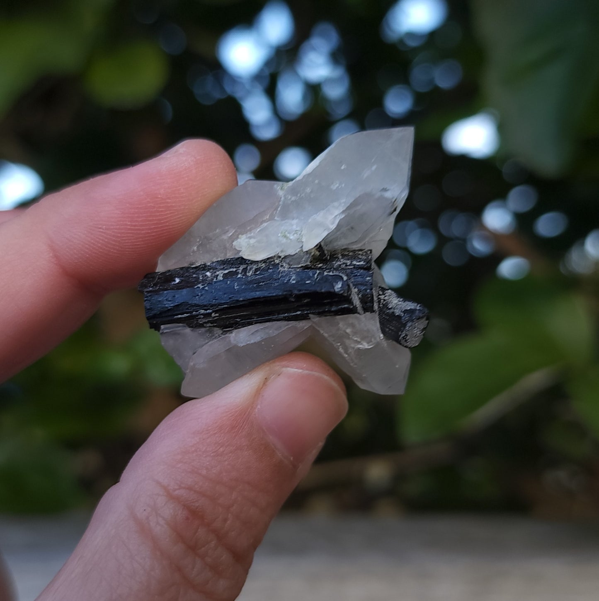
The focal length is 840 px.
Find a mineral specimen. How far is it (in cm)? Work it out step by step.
Position in the image: (294, 272)
Opposite edges: (168, 351), (407, 192)
Apparent size = √((407 − 168)² + (351 − 192)²) = 287 px
Real size ≈ 3.6 cm
Distance from the camera = focal length × real size ÷ apparent size = 840 × 3.6 ÷ 287 = 10.5 cm
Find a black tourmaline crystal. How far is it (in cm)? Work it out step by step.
Position in the image: (279, 296)
Opposite edges: (139, 288), (425, 310)
Apparent size = √((425 − 139)² + (310 − 288)²) = 287 px
Real size ≈ 3.6 cm
Distance from the camera = focal length × real size ÷ apparent size = 840 × 3.6 ÷ 287 = 10.5 cm
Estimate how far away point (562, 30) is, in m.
0.137
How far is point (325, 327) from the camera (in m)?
0.106
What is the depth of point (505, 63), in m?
0.142
